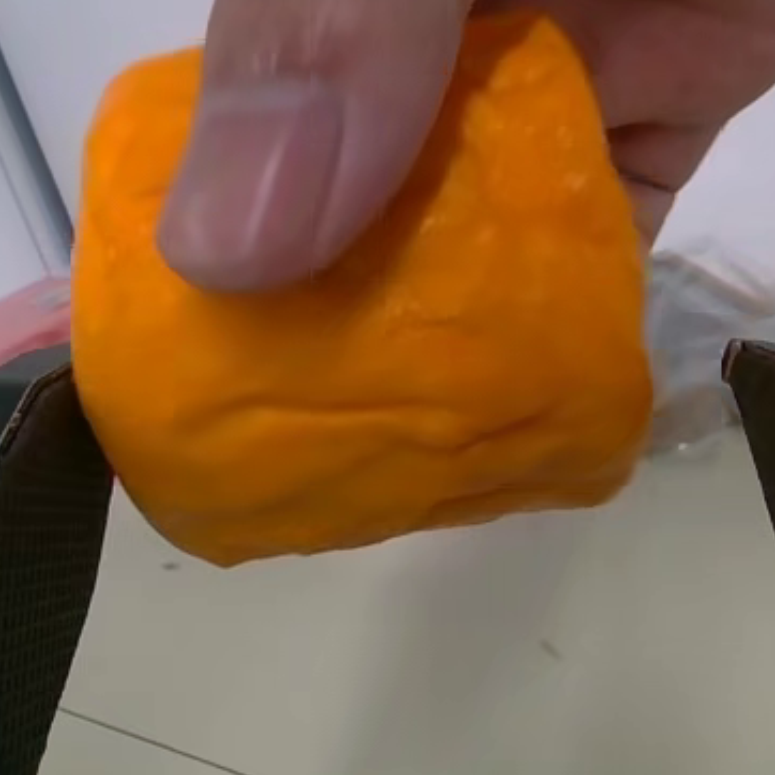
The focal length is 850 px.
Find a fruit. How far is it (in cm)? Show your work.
Location: (354, 337)
Opposite edges: (72, 322), (642, 259)
Size in the image = sqrt((642 - 72)^2 + (322 - 259)^2) = 573 px
Real size: about 5.7 cm
Depth = focal length * real size / size in the image = 850 * 5.7 / 573 = 8.5 cm
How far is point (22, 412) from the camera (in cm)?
7.6
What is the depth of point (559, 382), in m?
0.08
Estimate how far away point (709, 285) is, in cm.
56.3
